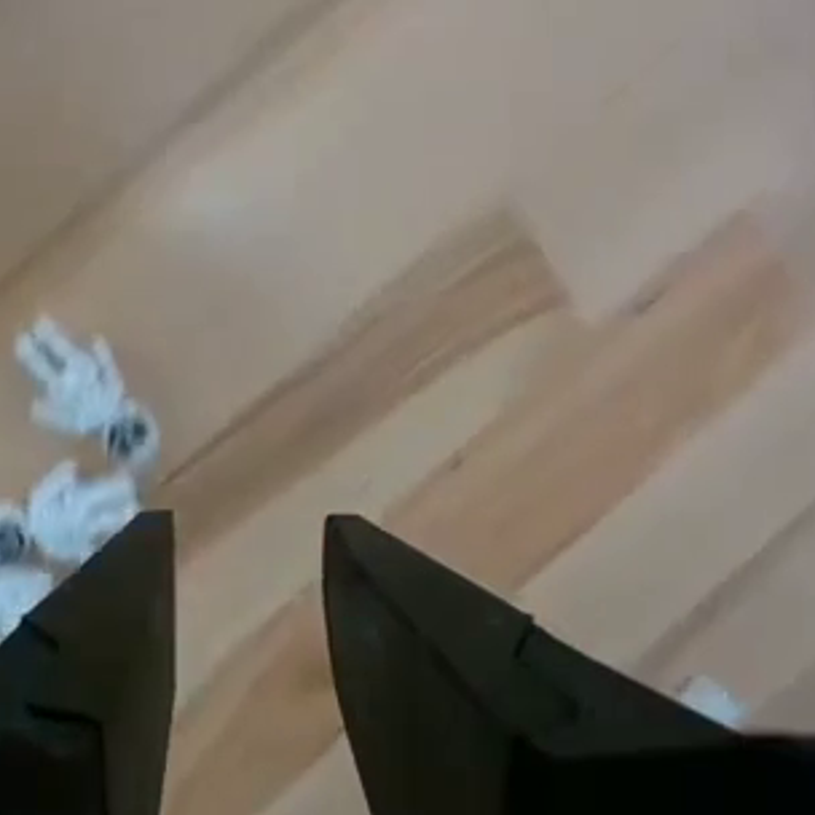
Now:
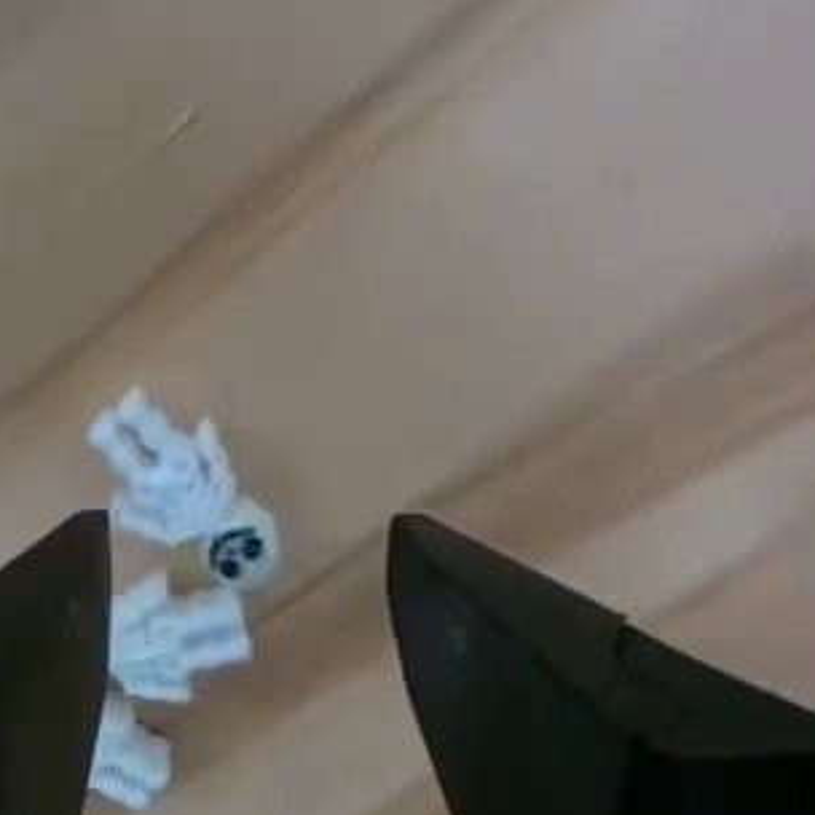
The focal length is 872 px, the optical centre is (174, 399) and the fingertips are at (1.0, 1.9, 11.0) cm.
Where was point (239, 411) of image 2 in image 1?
[124, 329]
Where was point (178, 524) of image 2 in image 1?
[85, 416]
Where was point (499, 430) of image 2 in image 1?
[307, 345]
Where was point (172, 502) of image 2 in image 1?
[79, 400]
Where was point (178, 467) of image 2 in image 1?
[81, 374]
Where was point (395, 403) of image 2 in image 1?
[236, 323]
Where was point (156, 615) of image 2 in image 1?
[68, 491]
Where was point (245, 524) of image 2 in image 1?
[133, 415]
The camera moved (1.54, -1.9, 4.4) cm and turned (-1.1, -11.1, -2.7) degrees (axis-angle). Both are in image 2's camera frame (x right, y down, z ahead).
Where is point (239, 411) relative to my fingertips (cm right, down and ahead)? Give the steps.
Same point in image 1: (124, 329)
Lens distortion: small
Corrected for the turn = (124, 329) rotated by (1.1, 11.1, 2.7) degrees = (298, 313)
Parallax in y = 313 - 411 = -98 px
Pixels from centre = 313 - 399 = -86 px
Depth = (focal length · move down - pixels from centre · move ahead) / parallax = (872 · (-1.9) - (-86) · 4.4) / (-98) = (-1656.8 - (-378.4)) / (-98) = -1278.4 / (-98) = 13.0 cm
Right of the camera = (x - centre x) · depth / focal length = (239 - 174) · 13.0 / 872 = 1.0 cm
Down from the camera = (y - centre y) · depth / focal length = (411 - 399) · 13.0 / 872 = 0.2 cm
From the fingertips = (right, down, depth) - fingertips = (1.0, 0.2, 13.0) - (1.0, 1.9, 11.0) = (0.0, -1.7, 2.0) cm
Between the fingers? no
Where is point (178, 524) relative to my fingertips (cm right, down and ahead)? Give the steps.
Same point in image 1: (85, 416)
Lens distortion: small
Corrected for the turn = (85, 416) rotated by (1.1, 11.1, 2.7) degrees = (254, 399)
Parallax in y = 399 - 524 = -125 px
Pixels from centre = 399 - 399 = 0 px
Depth = (focal length · move down - pixels from centre · move ahead) / parallax = (872 · (-1.9) - 0 · 4.4) / (-125) = (-1656.8 - 0) / (-125) = -1656.8 / (-125) = 13.3 cm
Right of the camera = (x - centre x) · depth / focal length = (178 - 174) · 13.3 / 872 = 0.1 cm
Down from the camera = (y - centre y) · depth / focal length = (524 - 399) · 13.3 / 872 = 1.9 cm
From the fingertips = (right, down, depth) - fingertips = (0.1, 1.9, 13.3) - (1.0, 1.9, 11.0) = (-0.9, 0.0, 2.3) cm
Between the fingers? no
